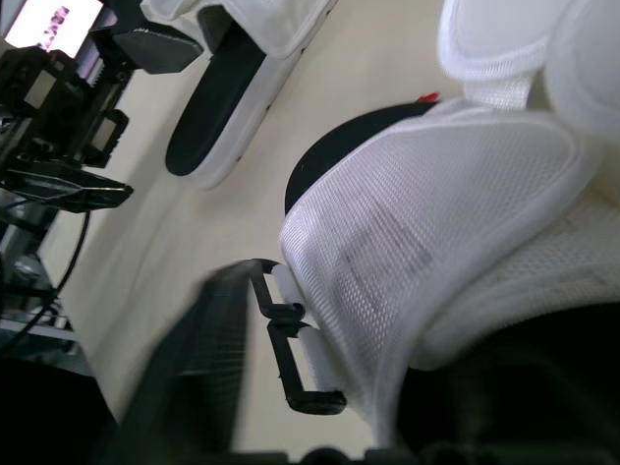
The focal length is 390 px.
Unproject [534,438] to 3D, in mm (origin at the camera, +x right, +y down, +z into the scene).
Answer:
(38, 35, 64)

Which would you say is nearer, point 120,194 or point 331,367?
point 331,367

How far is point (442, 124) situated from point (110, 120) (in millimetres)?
191

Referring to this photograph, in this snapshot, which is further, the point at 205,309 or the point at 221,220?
the point at 221,220

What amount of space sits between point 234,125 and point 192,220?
8.2 centimetres

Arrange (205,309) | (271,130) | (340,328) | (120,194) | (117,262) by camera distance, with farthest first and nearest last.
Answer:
(117,262), (271,130), (120,194), (340,328), (205,309)

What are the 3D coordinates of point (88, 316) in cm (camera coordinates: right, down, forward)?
(-21.2, 8.0, 36.5)

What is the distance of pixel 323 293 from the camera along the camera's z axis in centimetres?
10.3

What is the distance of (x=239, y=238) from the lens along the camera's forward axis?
251mm

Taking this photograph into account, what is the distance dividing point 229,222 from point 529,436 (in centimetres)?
22.6

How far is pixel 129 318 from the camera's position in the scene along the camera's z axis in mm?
308

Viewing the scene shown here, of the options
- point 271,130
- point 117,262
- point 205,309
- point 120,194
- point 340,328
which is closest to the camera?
point 205,309

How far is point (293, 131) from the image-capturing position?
25.5 cm

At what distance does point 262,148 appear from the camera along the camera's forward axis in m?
0.27

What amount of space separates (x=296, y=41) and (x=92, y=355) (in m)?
0.31

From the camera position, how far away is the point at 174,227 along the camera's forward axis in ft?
1.04

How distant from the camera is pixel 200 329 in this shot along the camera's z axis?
7.0 cm

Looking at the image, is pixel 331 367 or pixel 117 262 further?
pixel 117 262

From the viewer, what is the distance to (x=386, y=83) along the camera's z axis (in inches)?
8.22

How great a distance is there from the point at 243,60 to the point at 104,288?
246 millimetres

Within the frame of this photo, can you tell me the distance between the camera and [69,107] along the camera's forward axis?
7.98 inches

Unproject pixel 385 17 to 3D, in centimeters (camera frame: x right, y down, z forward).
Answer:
(4.6, -13.0, 23.0)

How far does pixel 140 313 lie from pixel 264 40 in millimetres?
225
